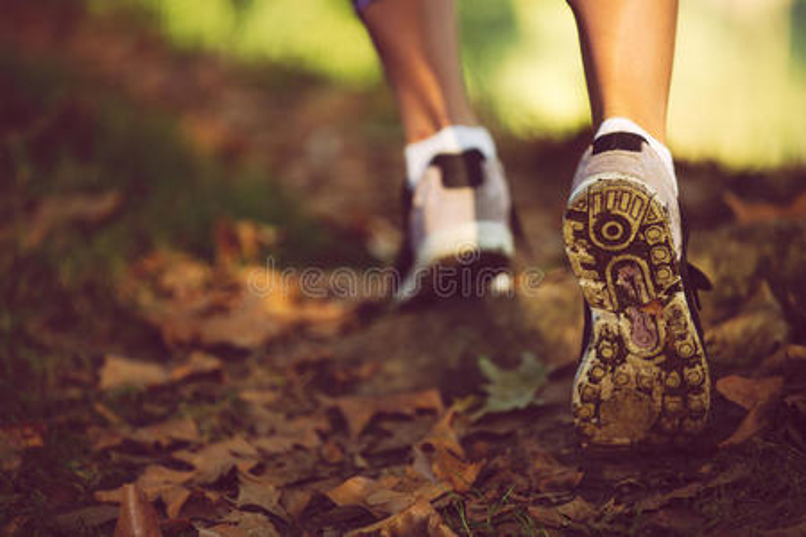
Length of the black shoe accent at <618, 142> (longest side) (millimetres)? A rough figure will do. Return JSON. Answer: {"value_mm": 35}
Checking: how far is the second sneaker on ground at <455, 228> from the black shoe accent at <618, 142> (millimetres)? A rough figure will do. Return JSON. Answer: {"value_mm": 257}
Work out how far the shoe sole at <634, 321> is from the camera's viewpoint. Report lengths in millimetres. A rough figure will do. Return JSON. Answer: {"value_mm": 753}
